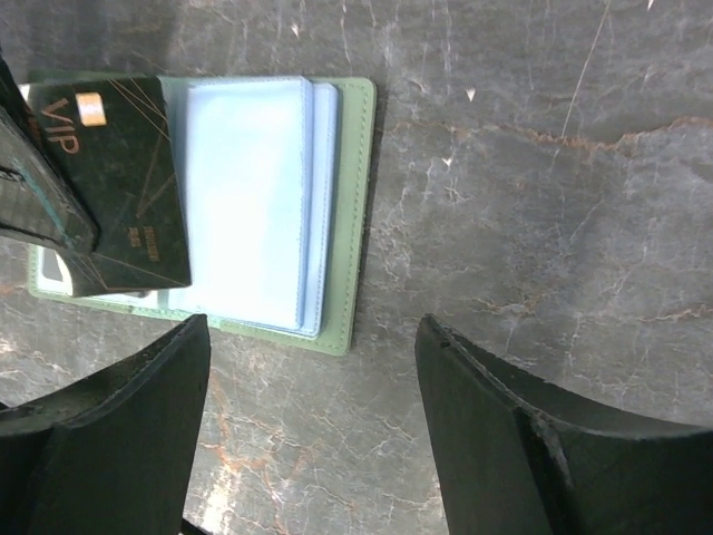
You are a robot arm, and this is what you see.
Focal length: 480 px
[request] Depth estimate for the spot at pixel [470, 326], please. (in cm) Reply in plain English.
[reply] The depth at the spot at pixel [470, 326] is 17.9 centimeters.
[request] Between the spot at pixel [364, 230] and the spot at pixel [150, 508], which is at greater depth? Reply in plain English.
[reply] Of the spot at pixel [364, 230] and the spot at pixel [150, 508], the more remote from the camera is the spot at pixel [364, 230].
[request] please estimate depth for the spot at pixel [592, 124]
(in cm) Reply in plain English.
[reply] Seen from the camera, the spot at pixel [592, 124] lies at a depth of 16.2 centimeters.
